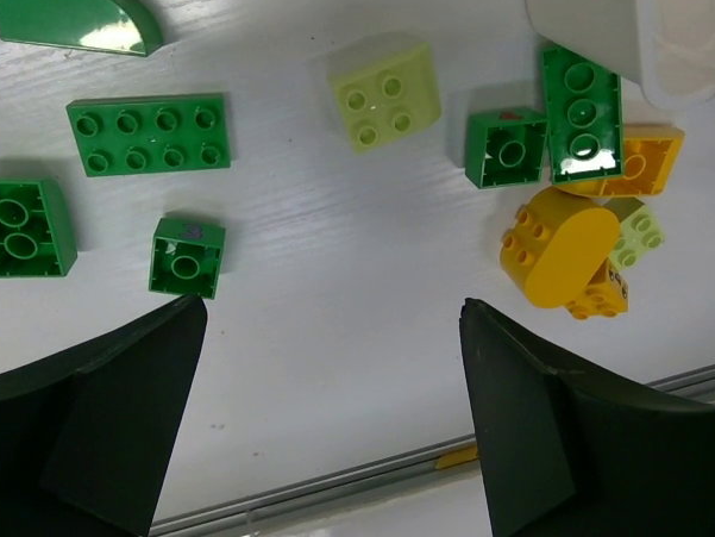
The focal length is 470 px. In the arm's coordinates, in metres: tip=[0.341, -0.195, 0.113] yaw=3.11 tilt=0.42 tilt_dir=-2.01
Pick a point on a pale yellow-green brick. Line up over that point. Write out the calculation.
Pale yellow-green brick: pixel (384, 91)
Where the gripper would land: (298, 195)
Error right in the picture: about 0.035 m
Error up in the picture: about 0.054 m
Picture right, in the arm's axes = (cos(yaw), sin(yaw)) = (cos(3.11), sin(3.11)) = (-1.000, 0.032)
Picture up, in the arm's axes = (-sin(yaw), cos(yaw)) = (-0.032, -1.000)
Move = error right * picture right + error up * picture up = 0.035 * (-1.000, 0.032) + 0.054 * (-0.032, -1.000) = (-0.037, -0.053) m
New position = tip + move = (0.341, -0.195) + (-0.037, -0.053) = (0.304, -0.248) m
Distance to move = sqrt((-0.037)^2 + (-0.053)^2) = 0.065 m
Lined up before the move (within 0.02 m)? 0.065 >= 0.02, so no
